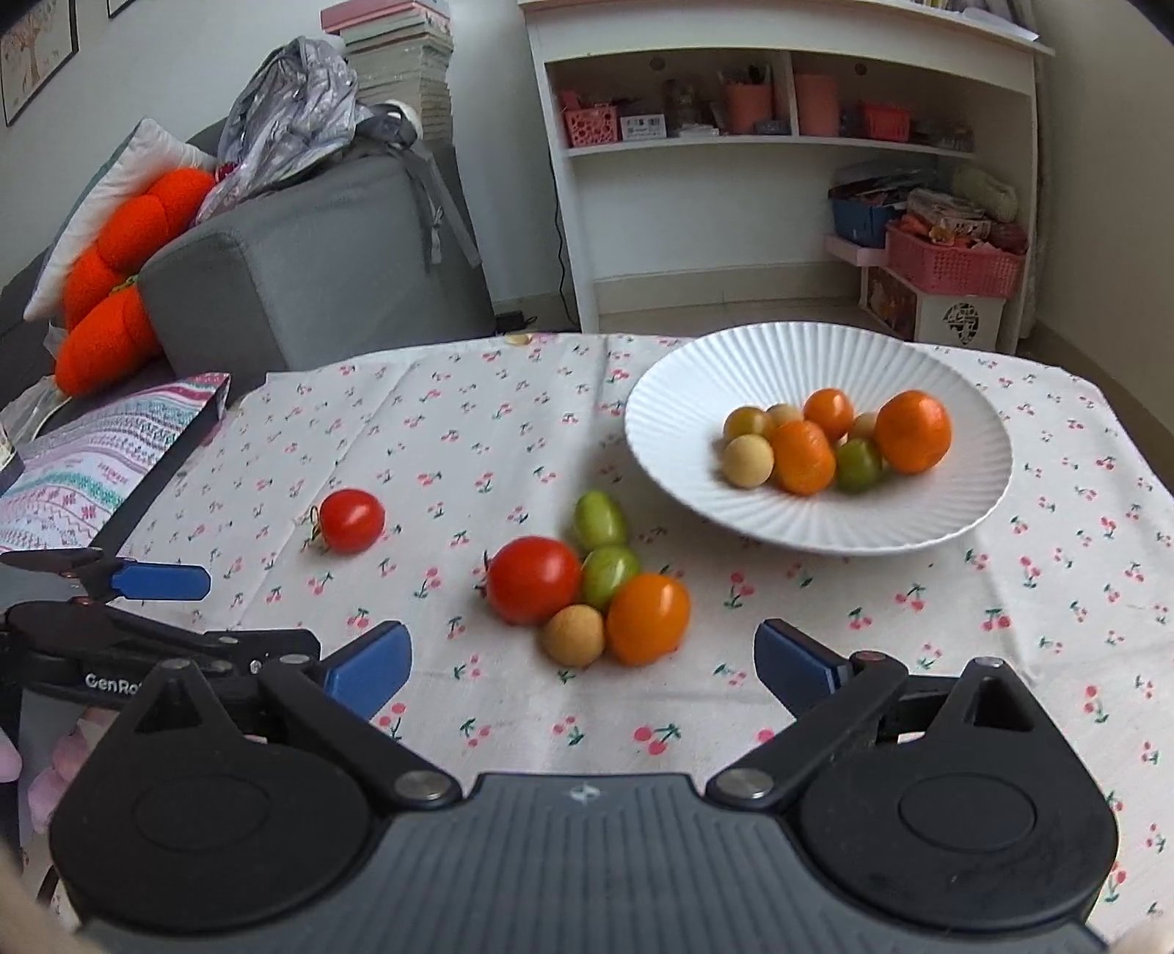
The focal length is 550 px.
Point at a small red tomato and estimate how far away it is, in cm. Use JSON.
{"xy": [532, 577], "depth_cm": 22.1}
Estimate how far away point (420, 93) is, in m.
0.791
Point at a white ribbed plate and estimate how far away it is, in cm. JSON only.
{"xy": [679, 405], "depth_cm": 30.5}
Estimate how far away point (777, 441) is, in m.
0.258
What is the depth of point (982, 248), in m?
0.784
